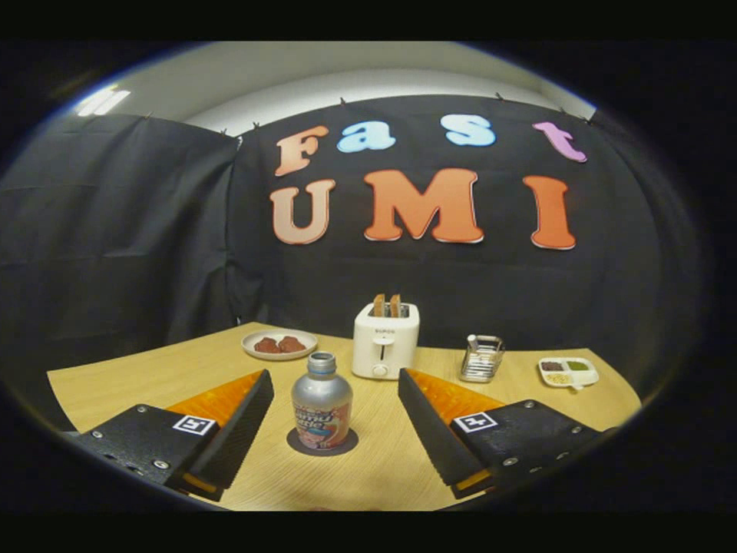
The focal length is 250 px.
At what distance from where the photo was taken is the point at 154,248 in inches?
26.16

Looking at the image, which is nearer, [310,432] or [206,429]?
[206,429]

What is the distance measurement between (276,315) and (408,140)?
0.894 meters

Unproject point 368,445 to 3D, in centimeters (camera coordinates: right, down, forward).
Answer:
(1.2, 28.4, 29.1)

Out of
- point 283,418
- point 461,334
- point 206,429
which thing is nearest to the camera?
point 206,429

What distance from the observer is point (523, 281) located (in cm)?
64.9

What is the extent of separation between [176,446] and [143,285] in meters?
0.932

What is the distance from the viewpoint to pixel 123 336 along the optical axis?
0.529 metres

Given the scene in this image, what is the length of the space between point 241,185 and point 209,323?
0.709 metres

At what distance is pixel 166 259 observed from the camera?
2.358 feet

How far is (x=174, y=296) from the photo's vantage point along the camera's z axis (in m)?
0.753

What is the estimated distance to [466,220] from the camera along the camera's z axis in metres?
0.686

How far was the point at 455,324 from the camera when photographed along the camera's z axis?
730mm

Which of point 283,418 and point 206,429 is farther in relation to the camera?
point 283,418

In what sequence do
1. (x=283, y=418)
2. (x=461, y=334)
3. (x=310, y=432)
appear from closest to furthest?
1. (x=310, y=432)
2. (x=283, y=418)
3. (x=461, y=334)

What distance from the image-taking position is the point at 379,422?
0.356 metres

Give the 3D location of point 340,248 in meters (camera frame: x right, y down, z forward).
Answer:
(-0.091, -0.107, 0.827)

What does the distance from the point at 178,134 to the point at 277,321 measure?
1066 mm

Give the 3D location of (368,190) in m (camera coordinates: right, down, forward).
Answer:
(0.007, -0.320, 0.772)

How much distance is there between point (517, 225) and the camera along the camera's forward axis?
63.5cm

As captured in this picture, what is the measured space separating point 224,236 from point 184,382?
77.5cm

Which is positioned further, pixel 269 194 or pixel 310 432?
pixel 269 194

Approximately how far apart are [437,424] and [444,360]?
0.570 meters
